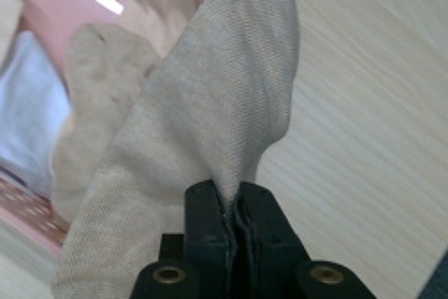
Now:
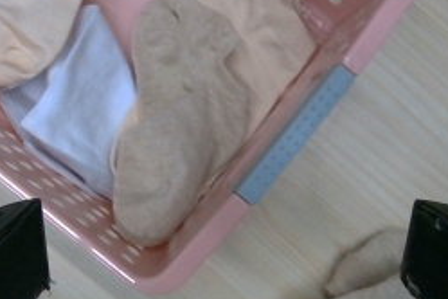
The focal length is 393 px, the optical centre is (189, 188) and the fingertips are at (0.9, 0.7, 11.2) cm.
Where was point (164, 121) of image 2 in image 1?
[95, 127]
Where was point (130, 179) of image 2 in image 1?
[66, 177]
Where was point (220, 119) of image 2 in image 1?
[144, 124]
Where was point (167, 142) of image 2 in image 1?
[98, 144]
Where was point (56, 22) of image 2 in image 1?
out of view
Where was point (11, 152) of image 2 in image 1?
out of view
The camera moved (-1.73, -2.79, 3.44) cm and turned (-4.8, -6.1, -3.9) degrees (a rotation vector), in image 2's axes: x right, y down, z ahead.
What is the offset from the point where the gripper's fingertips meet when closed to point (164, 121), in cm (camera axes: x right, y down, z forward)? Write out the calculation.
In image 1: (95, 127)
Lens distortion: small
Corrected for the turn = (95, 127) rotated by (4.8, 6.1, 3.9) degrees = (143, 89)
Parallax in y = 89 - 121 = -32 px
Pixels from centre = 89 - 188 = -99 px
Depth = (focal length * move down - pixels from centre * move ahead) / parallax = (393 * (-2.79) - (-99) * 3.44) / (-32) = (-1096.47 - (-340.56)) / (-32) = -755.91 / (-32) = 23.6 cm
Right of the camera = (x - centre x) * depth / focal length = (164 - 189) * 23.6 / 393 = -1.5 cm
Down from the camera = (y - centre y) * depth / focal length = (121 - 188) * 23.6 / 393 = -4.0 cm
Offset = (right, down, depth) - fingertips = (-1.5, -4.0, 23.6) - (0.9, 0.7, 11.2) = (-2.4, -4.7, 12.4) cm
Between the fingers? no
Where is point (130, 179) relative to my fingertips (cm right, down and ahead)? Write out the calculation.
In image 1: (66, 177)
Lens distortion: small
Corrected for the turn = (66, 177) rotated by (4.8, 6.1, 3.9) degrees = (112, 138)
Parallax in y = 138 - 179 = -41 px
Pixels from centre = 138 - 188 = -50 px
Depth = (focal length * move down - pixels from centre * move ahead) / parallax = (393 * (-2.79) - (-50) * 3.44) / (-41) = (-1096.47 - (-172)) / (-41) = -924.47 / (-41) = 22.5 cm
Right of the camera = (x - centre x) * depth / focal length = (130 - 189) * 22.5 / 393 = -3.4 cm
Down from the camera = (y - centre y) * depth / focal length = (179 - 188) * 22.5 / 393 = -0.5 cm
Offset = (right, down, depth) - fingertips = (-3.4, -0.5, 22.5) - (0.9, 0.7, 11.2) = (-4.3, -1.2, 11.3) cm
Between the fingers? no
